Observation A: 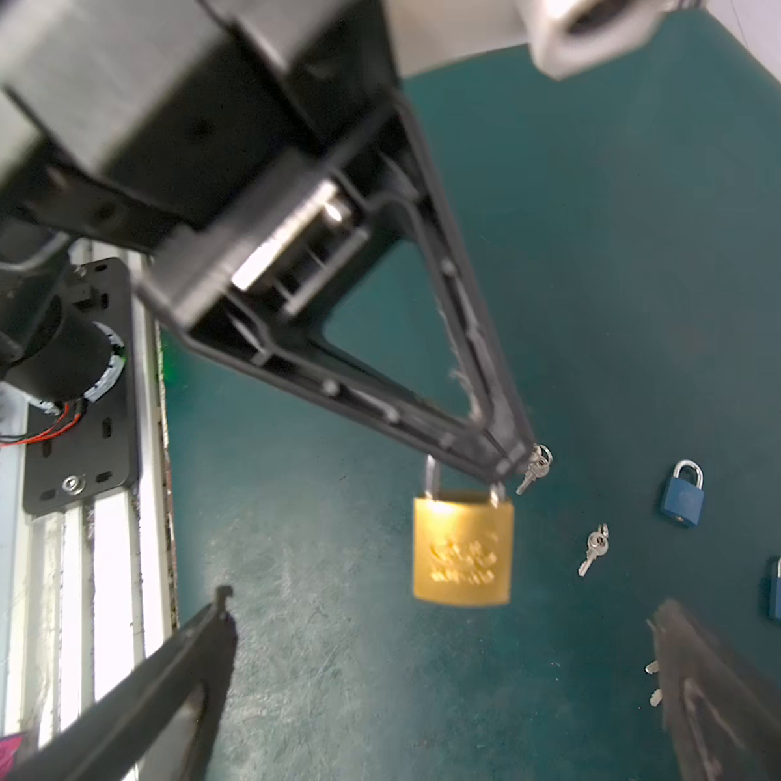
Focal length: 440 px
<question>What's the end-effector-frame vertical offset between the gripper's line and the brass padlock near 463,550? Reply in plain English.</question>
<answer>It's 0.3 centimeters up.</answer>
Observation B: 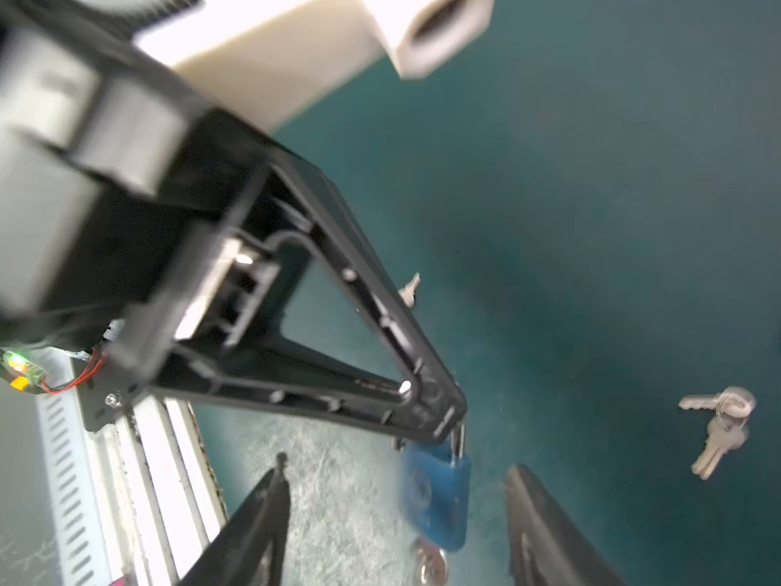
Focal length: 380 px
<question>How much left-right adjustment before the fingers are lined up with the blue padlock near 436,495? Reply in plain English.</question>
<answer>Roughly 1.2 centimeters right for the blue padlock near 436,495.</answer>
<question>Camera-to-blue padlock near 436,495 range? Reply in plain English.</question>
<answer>It's roughly 10.5 centimeters from the lens.</answer>
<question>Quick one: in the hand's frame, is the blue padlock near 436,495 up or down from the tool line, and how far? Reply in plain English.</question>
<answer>Around 1.2 centimeters down, I think.</answer>
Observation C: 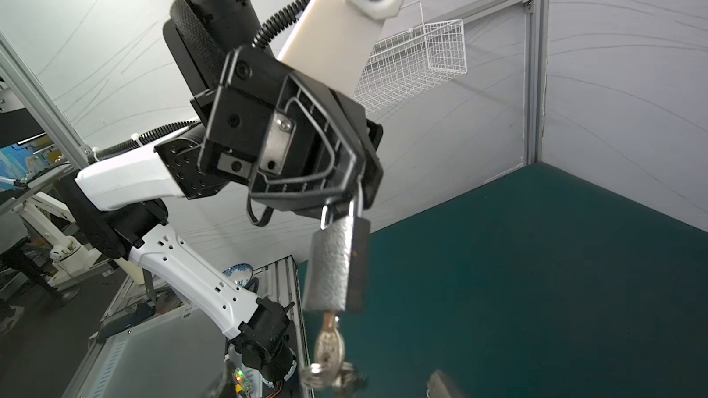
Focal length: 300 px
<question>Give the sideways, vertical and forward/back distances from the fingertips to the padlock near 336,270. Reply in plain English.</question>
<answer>Move the gripper 0.3 centimeters right, 3.1 centimeters up and 1.6 centimeters forward.</answer>
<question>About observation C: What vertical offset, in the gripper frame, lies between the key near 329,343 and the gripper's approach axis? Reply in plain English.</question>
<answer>Nudge it 1.0 centimeters up.</answer>
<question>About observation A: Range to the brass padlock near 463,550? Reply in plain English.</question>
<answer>Its depth is about 10.8 centimeters.</answer>
